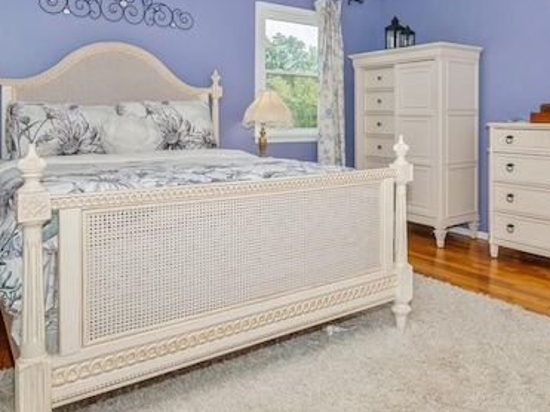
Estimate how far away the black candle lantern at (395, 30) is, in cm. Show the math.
Edge pixels: (394, 16), (394, 48)
Real span ≈ 30.8 cm
Span in pixels = 48 - 16 = 32 px
Focal length ≈ 510 px
Distance from the camera = focal length · real span / span in pixels = 510 · 30.8 / 32 = 490.9 cm
